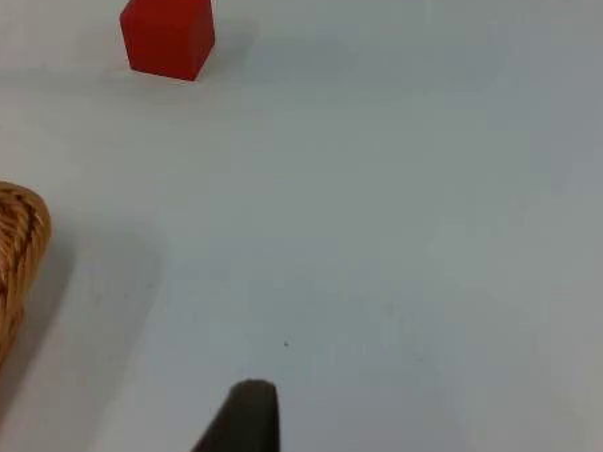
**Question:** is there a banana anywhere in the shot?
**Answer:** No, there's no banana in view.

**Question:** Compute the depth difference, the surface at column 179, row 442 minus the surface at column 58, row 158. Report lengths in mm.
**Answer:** -131

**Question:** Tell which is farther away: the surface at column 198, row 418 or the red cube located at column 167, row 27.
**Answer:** red cube located at column 167, row 27

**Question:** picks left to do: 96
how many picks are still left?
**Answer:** There are 96 picks left.

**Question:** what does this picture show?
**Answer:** A mostly empty pale surface seen from above, with a few objects partly visible around its edges.

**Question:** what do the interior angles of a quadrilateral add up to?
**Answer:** 360 degrees

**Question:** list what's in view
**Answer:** A red block, part of a brown woven item, a dark blurry tip at the bottom edge and a pale flat surface.

